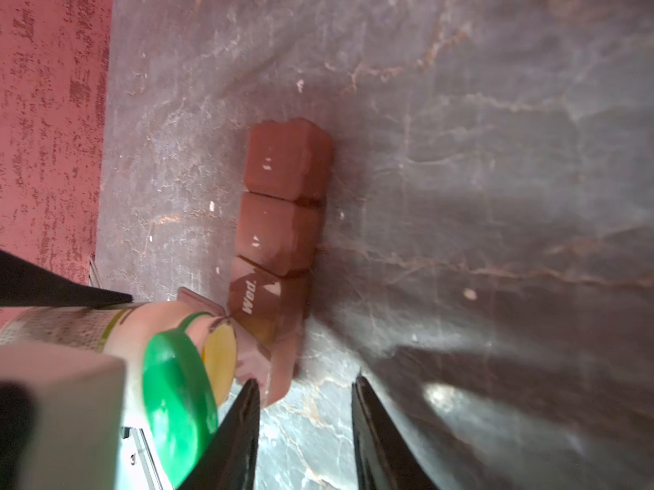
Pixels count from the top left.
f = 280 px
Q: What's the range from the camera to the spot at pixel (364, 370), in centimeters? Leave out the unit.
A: 11
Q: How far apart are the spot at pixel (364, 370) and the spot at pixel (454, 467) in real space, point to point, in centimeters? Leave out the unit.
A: 4
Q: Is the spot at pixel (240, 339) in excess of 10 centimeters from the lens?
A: Yes
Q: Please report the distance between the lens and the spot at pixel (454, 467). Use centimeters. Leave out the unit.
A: 9
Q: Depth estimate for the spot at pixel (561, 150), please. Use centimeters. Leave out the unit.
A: 7
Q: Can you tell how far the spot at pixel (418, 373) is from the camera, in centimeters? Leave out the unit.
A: 10
